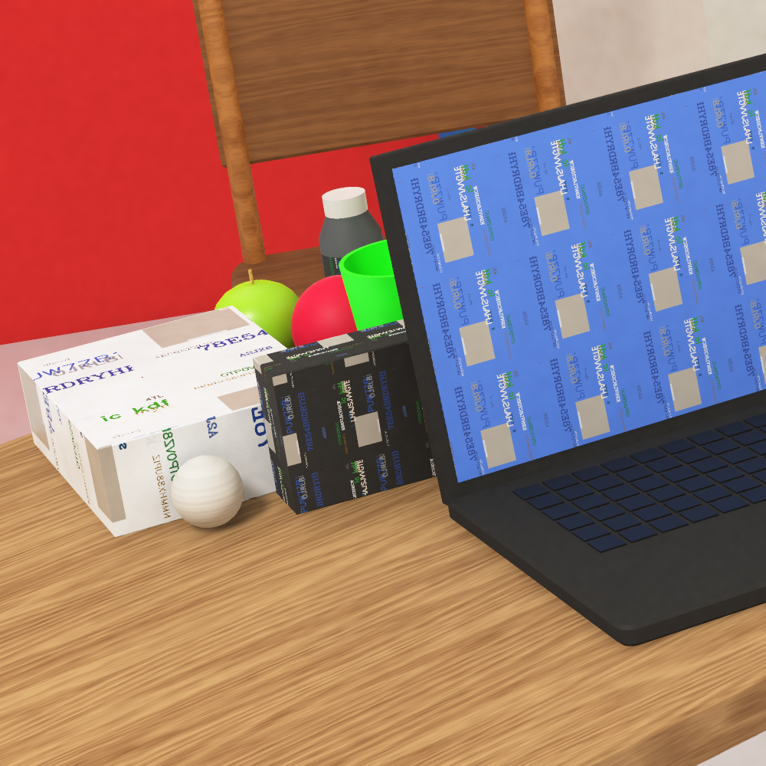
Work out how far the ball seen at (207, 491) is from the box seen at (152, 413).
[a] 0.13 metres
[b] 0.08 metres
b

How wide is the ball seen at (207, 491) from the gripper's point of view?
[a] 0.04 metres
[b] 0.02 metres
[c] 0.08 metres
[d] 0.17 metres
a

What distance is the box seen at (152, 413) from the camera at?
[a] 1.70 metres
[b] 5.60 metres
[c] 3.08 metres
a

